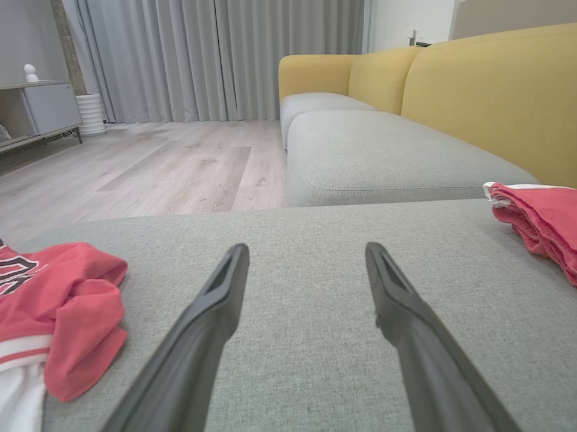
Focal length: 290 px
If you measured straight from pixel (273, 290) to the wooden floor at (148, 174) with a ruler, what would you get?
178 centimeters.
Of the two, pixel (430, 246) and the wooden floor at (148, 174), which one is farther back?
The wooden floor at (148, 174).
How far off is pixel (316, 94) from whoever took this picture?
242 centimeters.
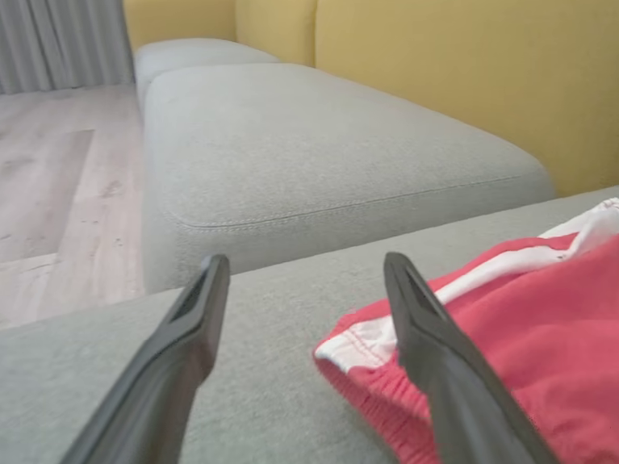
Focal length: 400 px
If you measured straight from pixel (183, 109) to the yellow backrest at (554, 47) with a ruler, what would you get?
64 centimeters.
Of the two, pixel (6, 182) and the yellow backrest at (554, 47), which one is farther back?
Pixel (6, 182).
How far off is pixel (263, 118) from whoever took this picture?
65 centimeters.
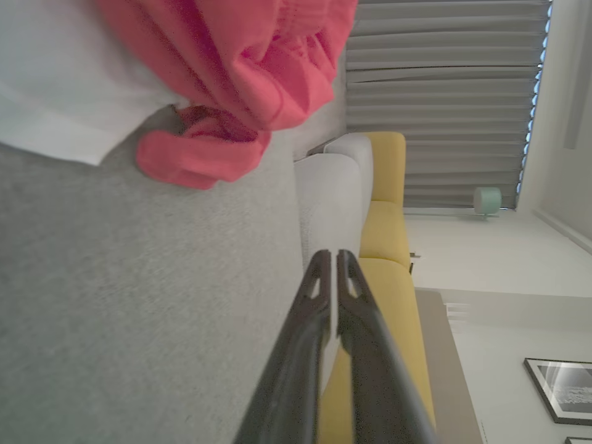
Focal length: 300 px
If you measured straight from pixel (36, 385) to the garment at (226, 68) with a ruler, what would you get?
12 centimeters.
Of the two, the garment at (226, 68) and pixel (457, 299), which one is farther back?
Pixel (457, 299).
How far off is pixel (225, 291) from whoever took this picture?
21 centimeters.
